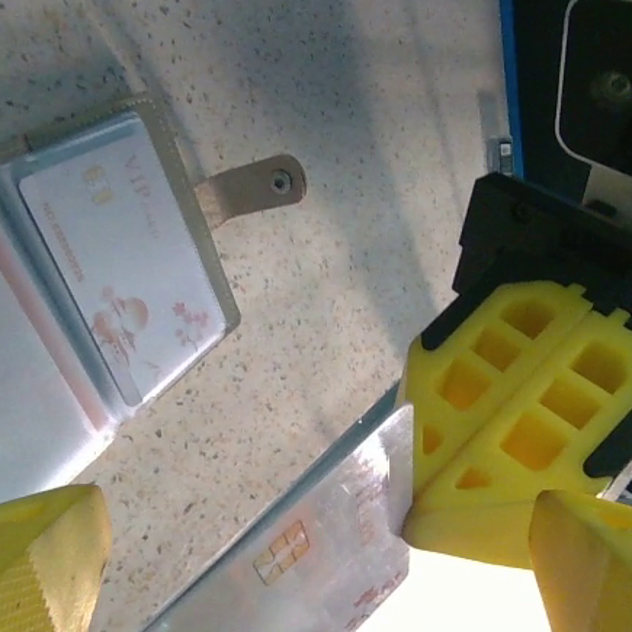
Operator: Suppose a light puff of air blows the whitish card near 121,276 slightly toward the camera's right. Do the whitish card near 121,276 and the chip near 282,552 end up further apart or closer together? Answer in JSON.
Robot: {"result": "closer together"}
Operator: With the least rotation, the arm should get the whitish card near 121,276 off the edge of the image. Should the camera yaw right or left? Answer in JSON.
Robot: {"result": "right"}
Operator: If the two objects were slid sideways until they lined up along the camera's line of sight, which would be blocked from view, the chip near 282,552 or the whitish card near 121,276? Answer in JSON.
Robot: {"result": "the whitish card"}
